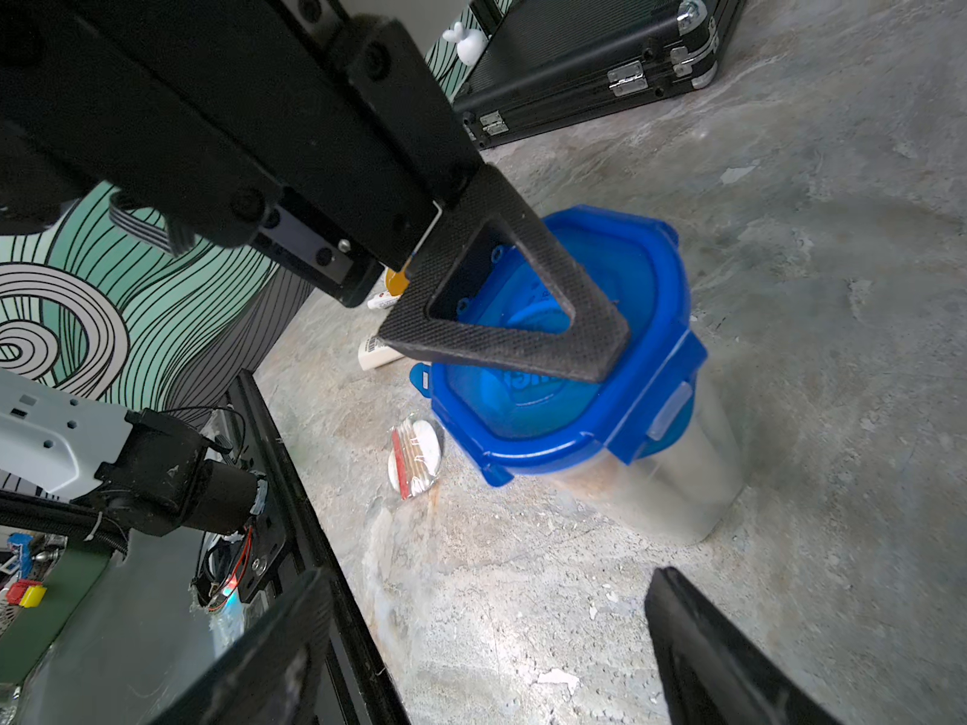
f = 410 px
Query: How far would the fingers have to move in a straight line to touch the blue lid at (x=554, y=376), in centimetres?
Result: Estimated at 5.0 centimetres.
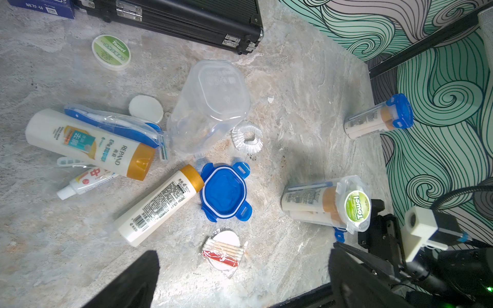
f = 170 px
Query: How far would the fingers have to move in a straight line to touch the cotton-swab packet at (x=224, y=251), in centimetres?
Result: Estimated at 21.8 centimetres.
